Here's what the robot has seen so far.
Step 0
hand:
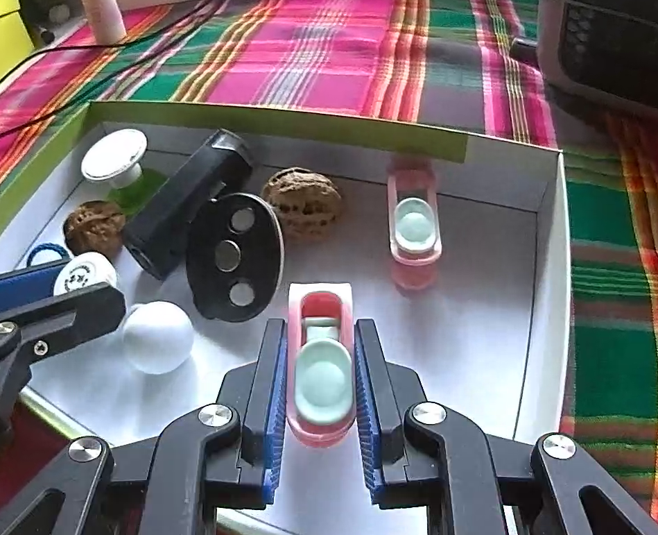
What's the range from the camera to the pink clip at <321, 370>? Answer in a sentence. The camera's distance to the pink clip at <321, 370> comes out to 107mm.
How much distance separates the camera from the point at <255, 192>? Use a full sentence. The z-distance from the camera to the point at <255, 192> is 190mm.
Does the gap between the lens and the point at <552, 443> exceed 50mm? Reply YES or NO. YES.
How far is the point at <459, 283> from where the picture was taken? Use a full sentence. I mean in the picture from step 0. The picture puts the point at <459, 283> at a depth of 153mm.
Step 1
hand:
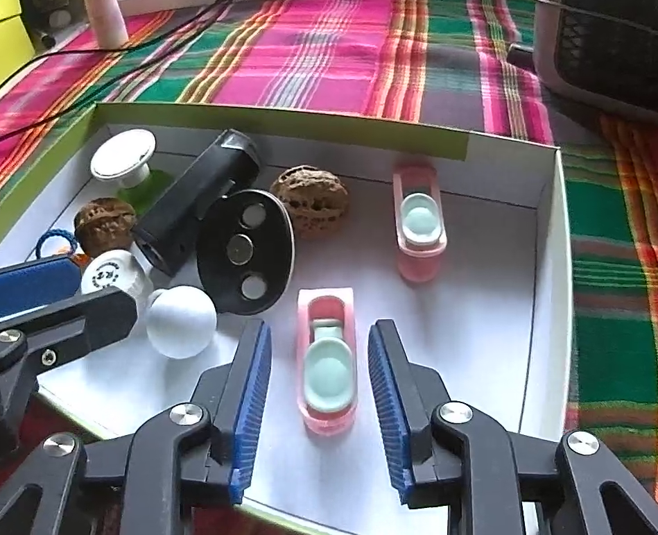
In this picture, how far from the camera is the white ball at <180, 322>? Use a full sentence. The white ball at <180, 322> appears at a camera distance of 135mm.
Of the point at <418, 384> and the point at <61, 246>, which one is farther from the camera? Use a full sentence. Comparing the point at <61, 246> with the point at <418, 384>, the object at greater depth is the point at <61, 246>.
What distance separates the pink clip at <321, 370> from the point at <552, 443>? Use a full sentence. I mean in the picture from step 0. In the real scene, the pink clip at <321, 370> and the point at <552, 443> are separated by 59mm, point to point.
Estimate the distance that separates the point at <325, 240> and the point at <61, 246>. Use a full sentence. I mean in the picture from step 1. The distance separating the point at <325, 240> and the point at <61, 246> is roughly 136mm.
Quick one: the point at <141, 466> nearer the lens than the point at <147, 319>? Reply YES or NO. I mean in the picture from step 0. YES.
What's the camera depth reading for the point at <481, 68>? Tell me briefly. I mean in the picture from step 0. The point at <481, 68> is at a depth of 232mm.
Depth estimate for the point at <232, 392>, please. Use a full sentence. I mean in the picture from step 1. Seen from the camera, the point at <232, 392> lies at a depth of 90mm.
